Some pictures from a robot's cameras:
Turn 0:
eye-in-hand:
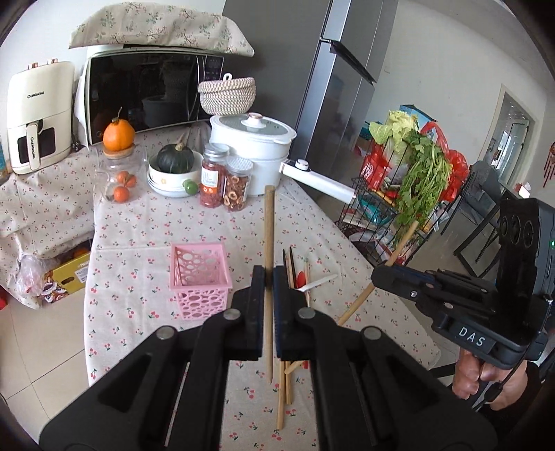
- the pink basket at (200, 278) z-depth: 0.327 metres
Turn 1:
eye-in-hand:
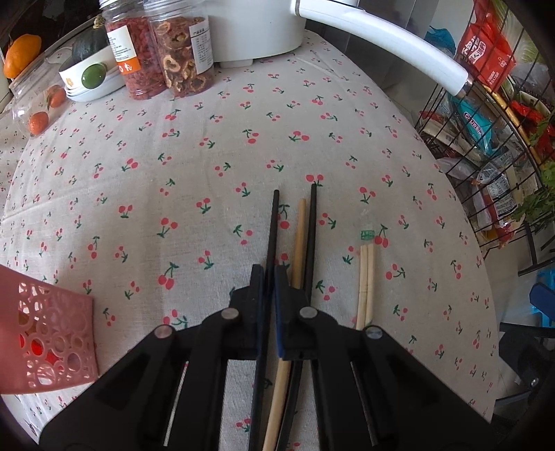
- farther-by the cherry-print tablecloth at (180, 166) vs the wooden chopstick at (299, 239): 0.022 metres
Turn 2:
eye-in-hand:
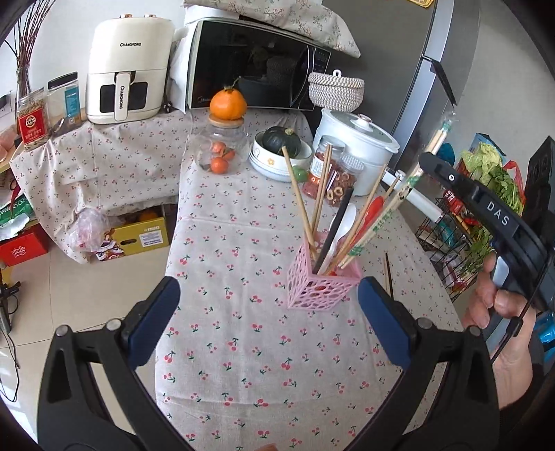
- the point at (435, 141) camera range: 0.145 metres
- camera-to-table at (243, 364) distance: 0.222 metres
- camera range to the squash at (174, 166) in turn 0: 0.473 metres
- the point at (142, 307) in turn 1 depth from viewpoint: 0.113 metres
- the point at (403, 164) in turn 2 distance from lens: 0.730 metres
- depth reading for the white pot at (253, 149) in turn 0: 0.479 metres
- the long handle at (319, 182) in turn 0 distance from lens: 0.533 metres
